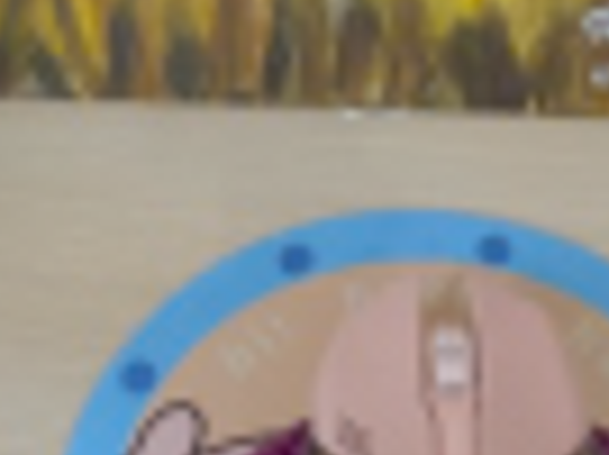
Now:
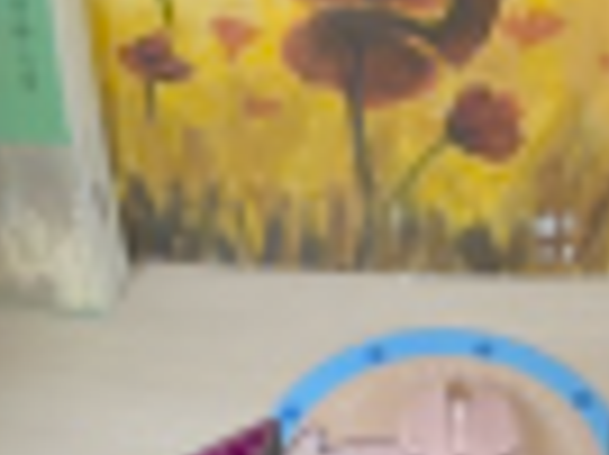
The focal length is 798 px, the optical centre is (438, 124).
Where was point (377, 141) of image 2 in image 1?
out of view
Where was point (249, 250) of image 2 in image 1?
[85, 70]
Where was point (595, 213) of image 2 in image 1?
out of view
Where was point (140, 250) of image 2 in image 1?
out of view
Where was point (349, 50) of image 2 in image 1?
out of view
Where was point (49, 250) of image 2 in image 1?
out of view
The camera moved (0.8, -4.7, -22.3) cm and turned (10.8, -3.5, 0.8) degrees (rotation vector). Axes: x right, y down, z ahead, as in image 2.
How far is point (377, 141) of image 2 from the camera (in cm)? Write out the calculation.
In image 1: out of view, so can't triangulate
Estimated depth ≈ 47.0 cm
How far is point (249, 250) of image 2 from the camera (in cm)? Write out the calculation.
In image 1: (85, 70)
Lens distortion: too large to triangulate
Estimated depth ≈ 51.2 cm
